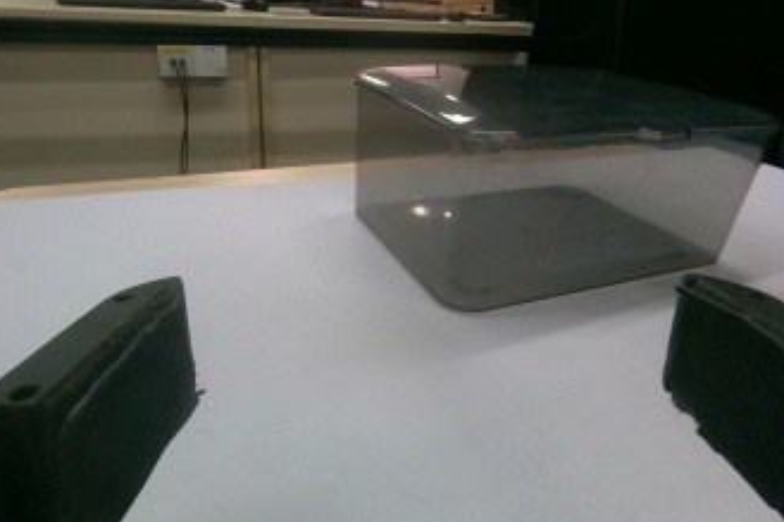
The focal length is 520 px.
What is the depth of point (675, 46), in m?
1.271
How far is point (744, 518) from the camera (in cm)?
18.4
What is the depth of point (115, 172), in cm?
138.9
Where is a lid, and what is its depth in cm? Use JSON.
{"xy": [504, 103], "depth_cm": 28.6}
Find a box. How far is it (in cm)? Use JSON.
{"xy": [554, 182], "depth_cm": 26.1}
